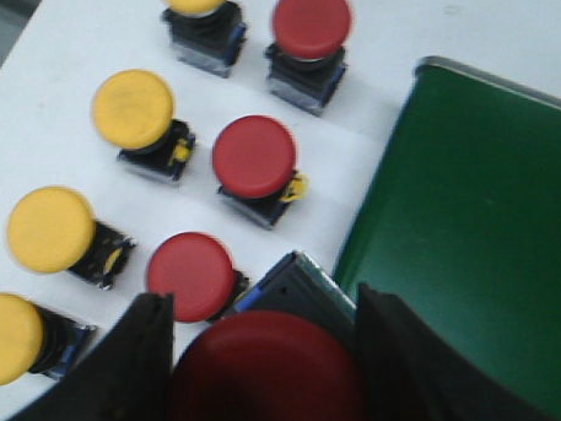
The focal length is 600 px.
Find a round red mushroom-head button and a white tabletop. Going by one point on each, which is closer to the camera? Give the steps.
Round red mushroom-head button: pixel (268, 410), depth ≈ 10.9 cm
White tabletop: pixel (508, 4), depth ≈ 36.3 cm
Compare the depths: 10.9 < 36.3
Closer: round red mushroom-head button
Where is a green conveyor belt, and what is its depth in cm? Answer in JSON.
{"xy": [508, 260], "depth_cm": 25.7}
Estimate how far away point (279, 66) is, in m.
0.318
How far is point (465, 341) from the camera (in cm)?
25.0
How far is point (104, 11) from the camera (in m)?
0.374
